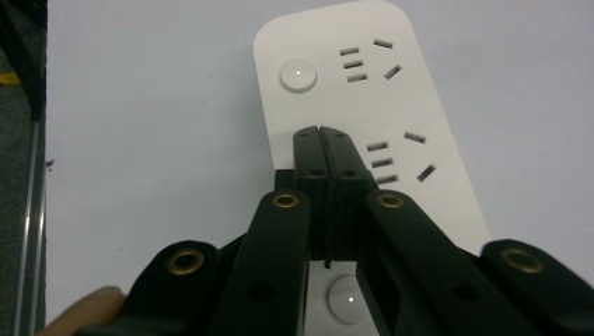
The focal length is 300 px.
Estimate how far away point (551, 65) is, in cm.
15.3
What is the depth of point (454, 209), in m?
0.104
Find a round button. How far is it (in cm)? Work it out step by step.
Pixel: (297, 70)
Endpoints: (280, 76), (315, 76)
Apparent span = 315 - 280 = 35 px
Physical span ≈ 1.4 cm
Depth = focal length × physical span / apparent span = 300 × 1.4 / 35 = 12.0 cm
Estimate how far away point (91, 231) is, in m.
0.138
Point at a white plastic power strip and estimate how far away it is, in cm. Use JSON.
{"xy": [345, 80], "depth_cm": 12.1}
